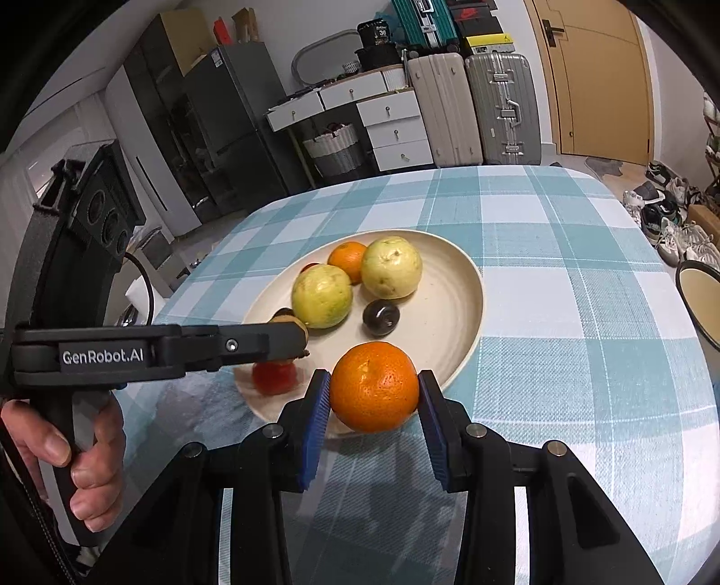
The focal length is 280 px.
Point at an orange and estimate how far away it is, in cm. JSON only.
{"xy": [373, 380], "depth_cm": 10.6}
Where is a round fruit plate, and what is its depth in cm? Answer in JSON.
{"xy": [438, 326], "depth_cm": 19.0}
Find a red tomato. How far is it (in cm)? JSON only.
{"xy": [273, 378], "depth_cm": 17.5}
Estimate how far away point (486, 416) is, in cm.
14.0
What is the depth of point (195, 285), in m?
0.395
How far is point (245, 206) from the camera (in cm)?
203.9
